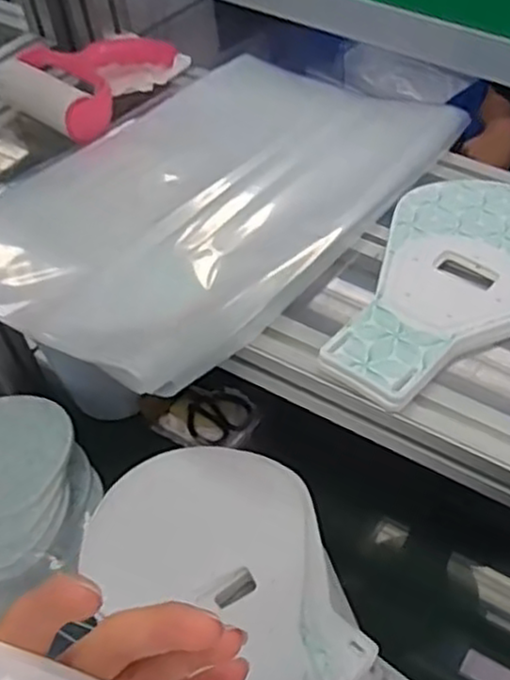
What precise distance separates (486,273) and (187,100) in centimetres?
37.3

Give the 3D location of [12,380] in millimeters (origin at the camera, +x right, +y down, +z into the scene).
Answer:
(-284, 54, 902)

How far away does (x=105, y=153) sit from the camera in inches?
27.13

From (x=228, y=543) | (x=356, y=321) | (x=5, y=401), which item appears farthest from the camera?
(x=5, y=401)

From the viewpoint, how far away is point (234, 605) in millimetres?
534

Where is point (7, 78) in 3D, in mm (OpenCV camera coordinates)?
(-232, -246, 769)

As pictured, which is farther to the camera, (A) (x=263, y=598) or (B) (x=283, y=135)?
(B) (x=283, y=135)

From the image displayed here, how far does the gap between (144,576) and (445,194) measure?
40.3cm

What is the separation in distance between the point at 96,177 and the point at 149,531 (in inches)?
11.99

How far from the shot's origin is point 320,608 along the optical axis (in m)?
0.49

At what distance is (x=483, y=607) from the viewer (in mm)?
949

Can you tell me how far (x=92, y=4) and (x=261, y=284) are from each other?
1.384 feet

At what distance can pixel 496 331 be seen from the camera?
1.619ft

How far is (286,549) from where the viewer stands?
55.0 cm

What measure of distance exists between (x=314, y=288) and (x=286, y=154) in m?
0.16

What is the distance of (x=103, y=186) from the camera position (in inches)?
25.45

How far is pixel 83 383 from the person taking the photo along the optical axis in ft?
2.82

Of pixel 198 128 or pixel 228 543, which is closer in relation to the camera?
pixel 228 543

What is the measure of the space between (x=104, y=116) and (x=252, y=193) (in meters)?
0.17

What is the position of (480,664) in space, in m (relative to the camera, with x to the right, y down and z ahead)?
(0.317, 0.457, 0.922)

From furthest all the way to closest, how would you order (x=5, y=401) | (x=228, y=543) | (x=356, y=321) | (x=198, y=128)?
(x=5, y=401) → (x=198, y=128) → (x=228, y=543) → (x=356, y=321)

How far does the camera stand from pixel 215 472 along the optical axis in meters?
0.59
